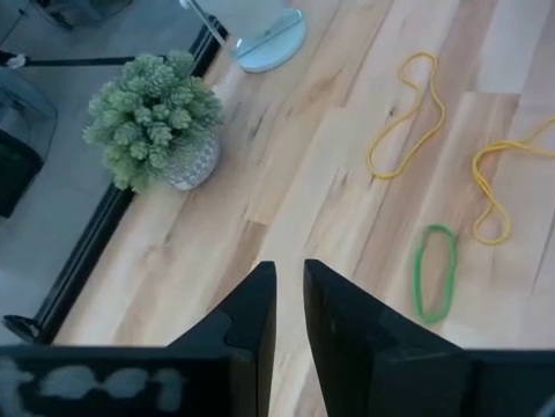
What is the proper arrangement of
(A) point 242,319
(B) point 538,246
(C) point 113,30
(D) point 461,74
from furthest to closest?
1. (C) point 113,30
2. (D) point 461,74
3. (B) point 538,246
4. (A) point 242,319

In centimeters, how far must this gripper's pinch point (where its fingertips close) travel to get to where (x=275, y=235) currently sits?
26.5

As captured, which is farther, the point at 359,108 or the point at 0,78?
the point at 0,78

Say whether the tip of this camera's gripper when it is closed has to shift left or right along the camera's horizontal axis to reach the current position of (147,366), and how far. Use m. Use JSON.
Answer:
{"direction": "left", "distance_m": 0.016}

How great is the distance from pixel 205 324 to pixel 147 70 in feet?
1.24

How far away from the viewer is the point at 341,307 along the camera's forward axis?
0.08m

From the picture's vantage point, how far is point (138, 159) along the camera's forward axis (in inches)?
14.99

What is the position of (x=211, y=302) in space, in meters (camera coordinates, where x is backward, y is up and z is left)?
(-0.373, -0.095, 0.067)

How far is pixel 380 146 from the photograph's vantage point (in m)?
0.37

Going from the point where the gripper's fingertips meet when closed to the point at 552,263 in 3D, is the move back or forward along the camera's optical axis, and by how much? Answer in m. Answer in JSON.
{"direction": "forward", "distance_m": 0.155}

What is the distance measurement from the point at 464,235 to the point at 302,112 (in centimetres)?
22.0

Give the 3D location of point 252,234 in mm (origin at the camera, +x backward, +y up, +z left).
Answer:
(-387, -27, 26)

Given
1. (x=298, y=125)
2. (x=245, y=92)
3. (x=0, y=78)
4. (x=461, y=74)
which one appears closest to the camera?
(x=461, y=74)

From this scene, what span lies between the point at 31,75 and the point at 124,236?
3611mm

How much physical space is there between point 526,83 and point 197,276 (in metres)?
0.35

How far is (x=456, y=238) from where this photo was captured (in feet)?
0.98

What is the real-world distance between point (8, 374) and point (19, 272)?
8.120ft

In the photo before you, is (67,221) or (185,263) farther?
(67,221)

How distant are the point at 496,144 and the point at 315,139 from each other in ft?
0.55

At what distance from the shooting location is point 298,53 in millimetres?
479

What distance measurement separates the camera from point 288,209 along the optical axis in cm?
38.2

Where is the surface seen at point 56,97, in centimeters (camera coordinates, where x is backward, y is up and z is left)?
(-281.1, 85.8, 172.0)

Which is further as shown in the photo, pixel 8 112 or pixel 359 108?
pixel 8 112

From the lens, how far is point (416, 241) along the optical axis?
0.31m

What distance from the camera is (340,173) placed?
0.37 metres

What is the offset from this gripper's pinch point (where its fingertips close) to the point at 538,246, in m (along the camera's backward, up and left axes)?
(-0.163, -0.007, -0.180)

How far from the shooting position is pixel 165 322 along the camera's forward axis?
0.39m
